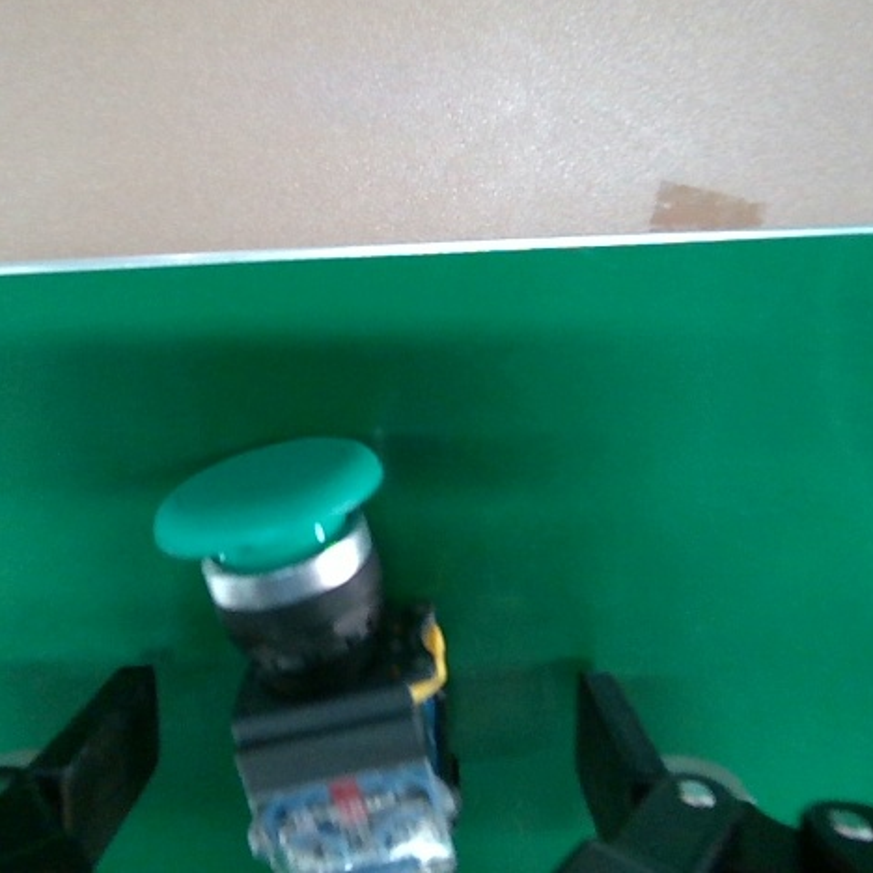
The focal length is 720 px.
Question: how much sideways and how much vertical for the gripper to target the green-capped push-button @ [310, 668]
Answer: 9 millimeters left and 20 millimeters up

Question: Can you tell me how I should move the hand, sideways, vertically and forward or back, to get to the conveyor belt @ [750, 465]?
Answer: 72 millimeters right, 56 millimeters up and 24 millimeters back

